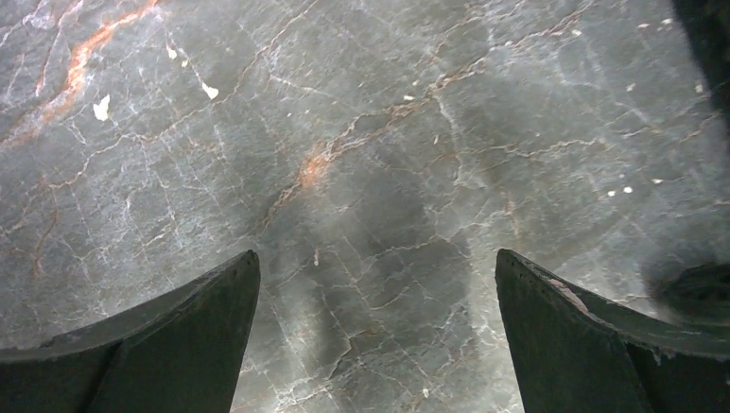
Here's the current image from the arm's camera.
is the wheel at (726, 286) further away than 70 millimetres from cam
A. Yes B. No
A. Yes
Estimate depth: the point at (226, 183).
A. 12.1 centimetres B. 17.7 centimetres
B. 17.7 centimetres
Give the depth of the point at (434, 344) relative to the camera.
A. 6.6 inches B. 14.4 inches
A. 6.6 inches
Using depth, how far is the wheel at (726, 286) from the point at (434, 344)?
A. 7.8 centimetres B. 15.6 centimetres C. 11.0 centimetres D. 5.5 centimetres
C. 11.0 centimetres
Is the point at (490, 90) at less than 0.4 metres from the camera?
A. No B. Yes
B. Yes
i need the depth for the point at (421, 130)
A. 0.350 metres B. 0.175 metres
B. 0.175 metres
